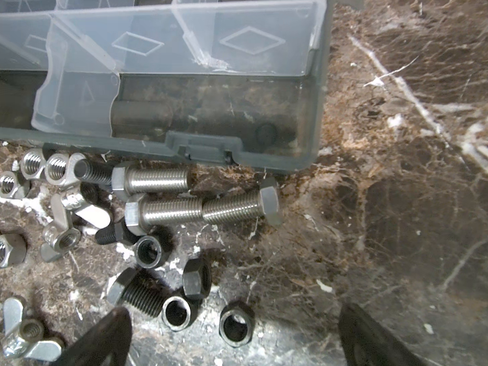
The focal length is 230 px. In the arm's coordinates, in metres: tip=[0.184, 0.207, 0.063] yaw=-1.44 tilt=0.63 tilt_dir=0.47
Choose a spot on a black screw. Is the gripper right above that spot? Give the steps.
Black screw: pixel (137, 295)
Spot straight below the gripper: (254, 281)
Offset right in the picture ~ -0.074 m
Offset up in the picture ~ -0.007 m
Picture right, in the arm's axes = (cos(yaw), sin(yaw)) = (cos(-1.44), sin(-1.44)) = (0.130, -0.991)
Picture up, in the arm's axes = (-sin(yaw), cos(yaw)) = (0.991, 0.130)
Move = offset right * picture right + offset up * picture up = -0.074 * (0.130, -0.991) + (-0.007) * (0.991, 0.130) = (-0.017, 0.072) m
Target = tip + move = (0.184, 0.207) + (-0.017, 0.072) = (0.167, 0.279) m
Distance to move = sqrt((-0.017)**2 + 0.072**2) = 0.074 m
Lined up (within 0.02 m)? 0.074 >= 0.02, so no
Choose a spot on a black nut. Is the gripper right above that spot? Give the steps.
Black nut: pixel (235, 329)
Spot straight below the gripper: (254, 281)
Offset right in the picture ~ -0.011 m
Offset up in the picture ~ -0.025 m
Picture right, in the arm's axes = (cos(yaw), sin(yaw)) = (cos(-1.44), sin(-1.44)) = (0.130, -0.991)
Picture up, in the arm's axes = (-sin(yaw), cos(yaw)) = (0.991, 0.130)
Move = offset right * picture right + offset up * picture up = -0.011 * (0.130, -0.991) + (-0.025) * (0.991, 0.130) = (-0.026, 0.008) m
Target = tip + move = (0.184, 0.207) + (-0.026, 0.008) = (0.158, 0.215) m
Distance to move = sqrt((-0.026)**2 + 0.008**2) = 0.027 m
Lined up (within 0.02 m)? 0.027 >= 0.02, so no
